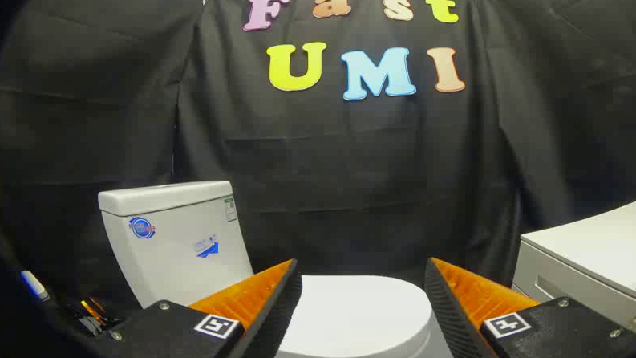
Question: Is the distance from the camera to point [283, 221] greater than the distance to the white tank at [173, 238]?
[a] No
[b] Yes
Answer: b

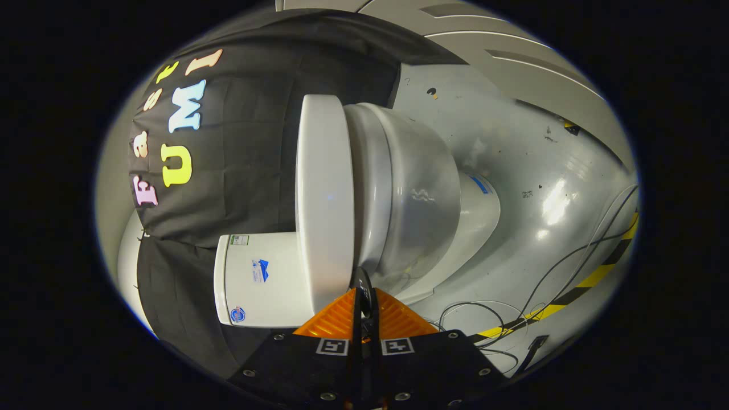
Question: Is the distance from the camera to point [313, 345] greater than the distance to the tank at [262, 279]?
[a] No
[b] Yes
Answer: a

